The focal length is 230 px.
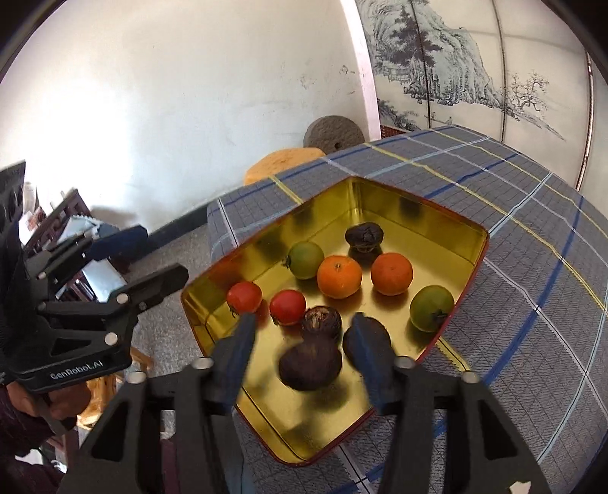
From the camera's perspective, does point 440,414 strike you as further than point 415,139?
No

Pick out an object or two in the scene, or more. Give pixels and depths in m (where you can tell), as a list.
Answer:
- largest (311,363): 0.124 m
- checked worktop (532,265)
- gold tin (437,224): 0.208 m

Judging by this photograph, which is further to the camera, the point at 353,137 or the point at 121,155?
the point at 353,137

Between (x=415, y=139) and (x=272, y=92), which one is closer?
(x=415, y=139)

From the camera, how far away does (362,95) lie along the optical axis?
4.591ft

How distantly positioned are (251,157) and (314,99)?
60.6cm

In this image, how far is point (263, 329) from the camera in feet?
0.68

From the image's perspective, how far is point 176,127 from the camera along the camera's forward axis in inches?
45.48

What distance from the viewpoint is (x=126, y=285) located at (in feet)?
0.34

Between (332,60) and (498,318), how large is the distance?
5.754 feet

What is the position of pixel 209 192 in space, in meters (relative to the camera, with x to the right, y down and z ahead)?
(-0.659, -0.476, 1.527)

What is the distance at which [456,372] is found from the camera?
0.14 meters

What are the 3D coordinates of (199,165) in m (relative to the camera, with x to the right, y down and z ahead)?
(-0.693, -0.630, 1.379)

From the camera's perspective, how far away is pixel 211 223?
363 mm

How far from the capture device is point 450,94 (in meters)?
0.81

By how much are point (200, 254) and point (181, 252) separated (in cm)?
20.7

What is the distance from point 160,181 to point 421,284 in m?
1.66

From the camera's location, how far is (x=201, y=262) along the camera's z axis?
4.356ft
